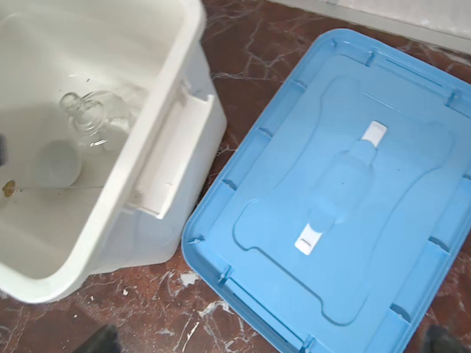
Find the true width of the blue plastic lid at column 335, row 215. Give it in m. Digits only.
0.253
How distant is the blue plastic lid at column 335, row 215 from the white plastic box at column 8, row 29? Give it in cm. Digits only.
45.2
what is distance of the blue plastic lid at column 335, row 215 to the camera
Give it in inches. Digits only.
13.1
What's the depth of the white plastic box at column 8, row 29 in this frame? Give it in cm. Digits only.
37.5
